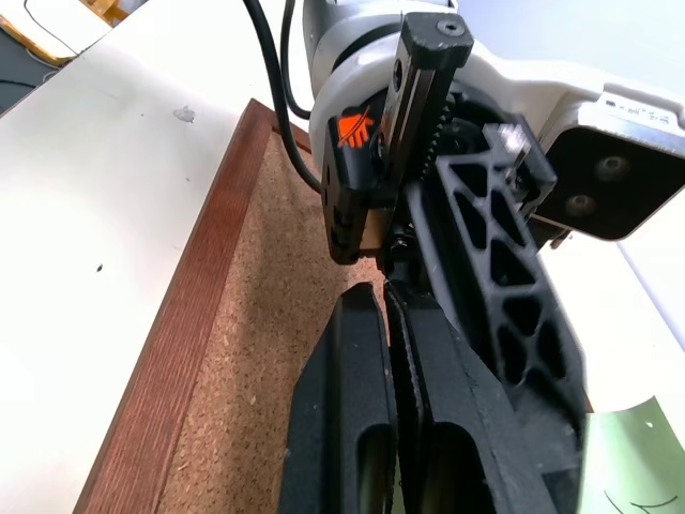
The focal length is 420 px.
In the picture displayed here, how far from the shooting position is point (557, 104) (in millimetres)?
124

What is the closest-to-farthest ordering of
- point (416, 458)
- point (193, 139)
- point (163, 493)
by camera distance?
point (416, 458)
point (163, 493)
point (193, 139)

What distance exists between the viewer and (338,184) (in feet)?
0.36

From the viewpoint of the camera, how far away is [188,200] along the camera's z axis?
7.76 inches

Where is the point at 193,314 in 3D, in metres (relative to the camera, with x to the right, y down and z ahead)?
(-0.050, 0.020, 0.147)

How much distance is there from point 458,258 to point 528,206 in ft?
0.14

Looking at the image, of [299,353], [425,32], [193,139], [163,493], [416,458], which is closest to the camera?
[416,458]

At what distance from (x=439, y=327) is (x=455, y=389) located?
0.49 inches

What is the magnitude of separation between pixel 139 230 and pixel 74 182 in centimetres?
3.1

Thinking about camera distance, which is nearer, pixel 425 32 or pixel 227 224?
pixel 425 32

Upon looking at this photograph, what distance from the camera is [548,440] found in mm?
75

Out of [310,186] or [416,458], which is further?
[310,186]

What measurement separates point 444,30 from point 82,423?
138mm

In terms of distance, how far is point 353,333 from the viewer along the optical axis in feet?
0.24

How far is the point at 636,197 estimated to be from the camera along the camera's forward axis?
0.13m

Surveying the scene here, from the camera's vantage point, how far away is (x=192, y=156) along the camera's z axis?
21.7 centimetres

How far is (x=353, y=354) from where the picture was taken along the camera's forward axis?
68 mm

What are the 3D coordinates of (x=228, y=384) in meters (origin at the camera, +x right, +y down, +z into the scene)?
(-0.037, 0.043, 0.142)

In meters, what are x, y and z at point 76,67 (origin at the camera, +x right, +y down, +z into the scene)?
(-0.128, -0.093, 0.206)

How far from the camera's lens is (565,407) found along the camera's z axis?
0.08m

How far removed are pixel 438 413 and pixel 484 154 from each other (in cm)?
6.9

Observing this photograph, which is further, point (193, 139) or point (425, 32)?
point (193, 139)
